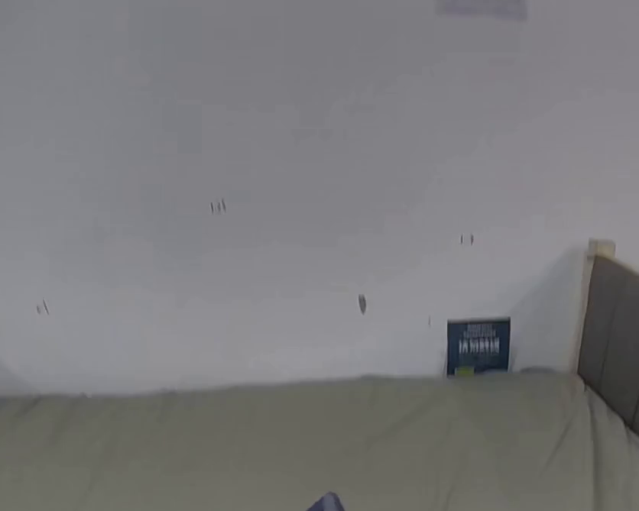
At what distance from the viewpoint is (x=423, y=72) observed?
0.980 meters

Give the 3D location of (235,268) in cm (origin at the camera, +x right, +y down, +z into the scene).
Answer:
(-21.8, 2.9, 112.1)

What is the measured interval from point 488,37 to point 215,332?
1.037 m

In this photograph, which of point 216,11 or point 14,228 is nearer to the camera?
point 216,11

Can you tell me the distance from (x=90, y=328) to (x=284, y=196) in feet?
2.314

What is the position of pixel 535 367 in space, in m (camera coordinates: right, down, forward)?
(0.608, 0.291, 1.089)

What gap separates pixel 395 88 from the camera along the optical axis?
996mm

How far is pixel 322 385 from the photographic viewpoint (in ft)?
3.503

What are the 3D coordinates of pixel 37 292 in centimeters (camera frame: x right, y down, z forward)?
(-87.8, 6.1, 118.4)

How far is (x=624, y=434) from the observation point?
0.651 meters

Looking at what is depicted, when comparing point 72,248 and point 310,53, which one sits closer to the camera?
point 310,53

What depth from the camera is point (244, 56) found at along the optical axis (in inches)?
39.63

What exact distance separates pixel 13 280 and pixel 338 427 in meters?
1.115

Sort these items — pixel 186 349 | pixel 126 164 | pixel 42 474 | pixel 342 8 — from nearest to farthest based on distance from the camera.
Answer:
pixel 42 474
pixel 342 8
pixel 126 164
pixel 186 349

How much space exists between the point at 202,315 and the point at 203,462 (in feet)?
1.480

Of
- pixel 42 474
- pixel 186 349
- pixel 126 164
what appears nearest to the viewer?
pixel 42 474

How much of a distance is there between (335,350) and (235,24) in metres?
0.881

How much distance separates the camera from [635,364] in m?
0.702

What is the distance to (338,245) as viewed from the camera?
1.088m

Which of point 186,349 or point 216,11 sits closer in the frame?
point 216,11

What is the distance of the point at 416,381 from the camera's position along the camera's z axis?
1.043m

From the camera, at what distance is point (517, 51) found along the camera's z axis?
0.943 meters

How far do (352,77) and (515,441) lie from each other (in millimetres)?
877
